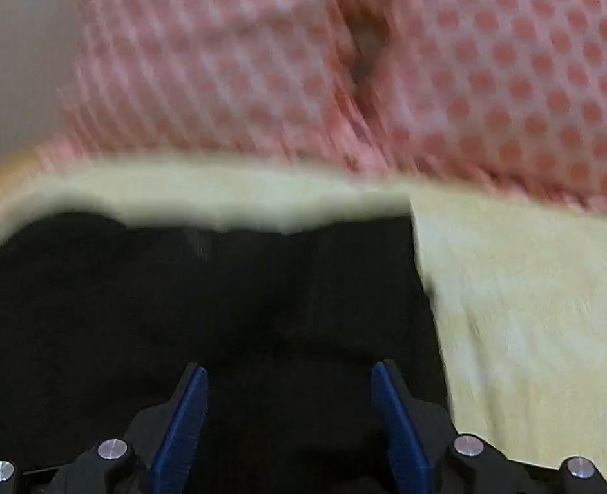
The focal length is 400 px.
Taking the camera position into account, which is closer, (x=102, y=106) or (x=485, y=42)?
(x=485, y=42)

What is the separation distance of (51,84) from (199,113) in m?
0.441

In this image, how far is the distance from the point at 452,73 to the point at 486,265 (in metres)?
0.232

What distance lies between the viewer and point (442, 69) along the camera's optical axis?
15.41 inches

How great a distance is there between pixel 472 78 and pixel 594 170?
0.576 ft

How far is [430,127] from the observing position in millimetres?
418

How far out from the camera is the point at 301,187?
397 millimetres

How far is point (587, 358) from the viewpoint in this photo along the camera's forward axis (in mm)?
192

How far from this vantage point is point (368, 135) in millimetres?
471

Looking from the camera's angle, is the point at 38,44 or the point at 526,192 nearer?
the point at 526,192

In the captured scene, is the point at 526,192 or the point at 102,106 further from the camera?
the point at 102,106

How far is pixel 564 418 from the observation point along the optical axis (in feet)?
0.521

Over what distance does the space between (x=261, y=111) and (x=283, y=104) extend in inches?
1.08

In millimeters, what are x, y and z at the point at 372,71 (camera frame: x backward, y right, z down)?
(-505, 96, -242)

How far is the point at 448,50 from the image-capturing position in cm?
37.9

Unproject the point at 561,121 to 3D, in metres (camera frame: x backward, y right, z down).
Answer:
(-0.352, 0.281, -0.140)

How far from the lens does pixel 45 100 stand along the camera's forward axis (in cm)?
65.2
